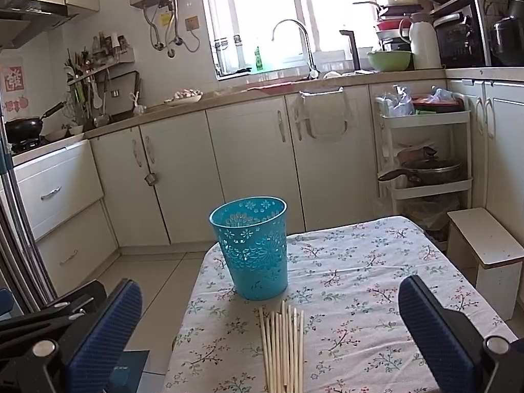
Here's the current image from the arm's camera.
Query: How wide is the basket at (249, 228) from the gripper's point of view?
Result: approx. 110 millimetres
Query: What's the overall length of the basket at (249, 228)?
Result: approx. 192 millimetres
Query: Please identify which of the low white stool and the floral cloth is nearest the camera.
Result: the floral cloth
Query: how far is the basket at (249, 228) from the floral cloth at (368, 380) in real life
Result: approx. 286 millimetres
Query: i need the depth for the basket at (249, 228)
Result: approx. 489 millimetres
